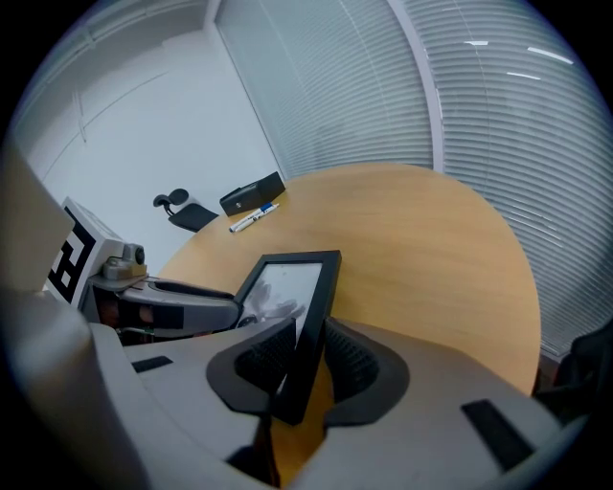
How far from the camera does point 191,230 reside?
0.813m

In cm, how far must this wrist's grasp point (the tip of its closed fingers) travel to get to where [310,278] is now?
4.0

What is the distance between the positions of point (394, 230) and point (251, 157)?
1501mm

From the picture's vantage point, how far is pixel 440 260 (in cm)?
12.3

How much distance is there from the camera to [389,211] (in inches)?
8.83

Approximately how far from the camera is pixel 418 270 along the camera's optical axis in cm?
12.7

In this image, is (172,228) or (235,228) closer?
(235,228)

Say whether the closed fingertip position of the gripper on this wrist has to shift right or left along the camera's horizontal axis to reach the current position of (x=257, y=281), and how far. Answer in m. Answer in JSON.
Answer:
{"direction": "left", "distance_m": 0.049}

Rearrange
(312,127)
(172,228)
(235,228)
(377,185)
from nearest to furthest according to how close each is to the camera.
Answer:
(377,185) → (235,228) → (312,127) → (172,228)

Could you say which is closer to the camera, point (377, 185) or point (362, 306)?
point (362, 306)

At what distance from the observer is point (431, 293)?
0.340 feet

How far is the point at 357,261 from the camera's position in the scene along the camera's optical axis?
0.540ft

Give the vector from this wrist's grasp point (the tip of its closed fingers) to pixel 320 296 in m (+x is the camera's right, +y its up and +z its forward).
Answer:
(0.019, 0.008, 0.017)

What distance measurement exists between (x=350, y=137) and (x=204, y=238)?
787 mm

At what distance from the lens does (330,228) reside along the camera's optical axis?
24.1 centimetres

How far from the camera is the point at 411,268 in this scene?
0.432ft

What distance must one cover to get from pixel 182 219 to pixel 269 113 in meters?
0.999

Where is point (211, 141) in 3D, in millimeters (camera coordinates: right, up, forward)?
(-866, 940, 995)

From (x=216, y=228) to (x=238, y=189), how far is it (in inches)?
9.45

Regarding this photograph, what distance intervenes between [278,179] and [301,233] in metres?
0.386

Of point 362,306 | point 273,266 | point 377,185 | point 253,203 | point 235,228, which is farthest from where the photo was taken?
point 253,203

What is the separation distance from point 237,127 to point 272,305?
1590 millimetres

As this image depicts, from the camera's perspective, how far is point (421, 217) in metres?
0.185

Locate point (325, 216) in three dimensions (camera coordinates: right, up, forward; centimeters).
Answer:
(3.5, 5.6, 28.0)

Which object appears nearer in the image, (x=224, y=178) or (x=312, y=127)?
(x=312, y=127)

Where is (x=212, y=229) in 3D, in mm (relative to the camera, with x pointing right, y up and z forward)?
(-421, 70, 572)

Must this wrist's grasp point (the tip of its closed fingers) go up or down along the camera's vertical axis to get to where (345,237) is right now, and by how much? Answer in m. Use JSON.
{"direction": "up", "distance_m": 0.064}
